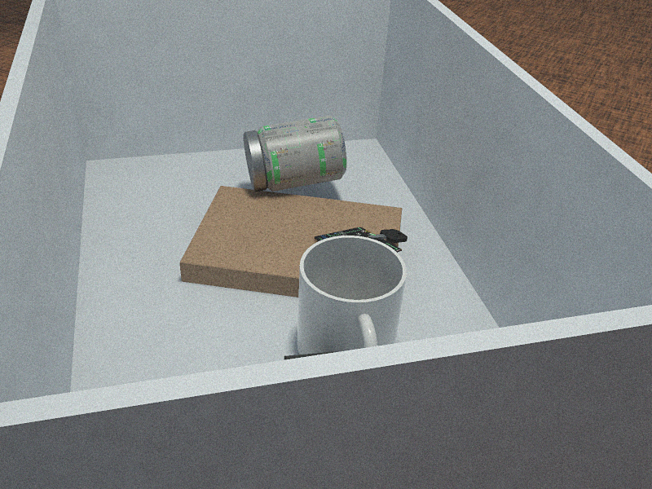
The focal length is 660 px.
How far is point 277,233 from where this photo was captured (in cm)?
67.2

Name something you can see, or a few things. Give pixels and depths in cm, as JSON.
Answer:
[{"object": "jar", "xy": [295, 153], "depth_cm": 69.8}, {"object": "box", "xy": [270, 237], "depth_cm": 66.6}, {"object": "key", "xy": [390, 235], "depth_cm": 64.9}, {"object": "mug", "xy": [352, 279], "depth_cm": 59.3}]

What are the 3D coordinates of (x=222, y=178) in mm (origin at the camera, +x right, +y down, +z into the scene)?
(-124, -79, 799)

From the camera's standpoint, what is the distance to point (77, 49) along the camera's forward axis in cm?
73.7

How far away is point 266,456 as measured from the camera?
291 mm

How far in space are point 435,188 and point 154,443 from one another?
513 millimetres

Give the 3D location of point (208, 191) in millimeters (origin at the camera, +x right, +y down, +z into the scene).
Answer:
(-138, -63, 776)

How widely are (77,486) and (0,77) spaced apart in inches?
35.84

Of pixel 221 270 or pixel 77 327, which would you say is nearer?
pixel 77 327

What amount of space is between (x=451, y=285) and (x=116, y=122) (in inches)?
17.52

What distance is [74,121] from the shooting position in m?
0.747

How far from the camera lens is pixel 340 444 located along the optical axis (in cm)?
29.9

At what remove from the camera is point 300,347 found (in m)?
0.566

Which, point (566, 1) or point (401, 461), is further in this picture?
point (566, 1)

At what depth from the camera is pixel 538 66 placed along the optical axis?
3.794ft

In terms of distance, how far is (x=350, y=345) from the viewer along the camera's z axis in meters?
0.526

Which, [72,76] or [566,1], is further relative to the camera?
[566,1]

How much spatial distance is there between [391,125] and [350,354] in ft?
1.959
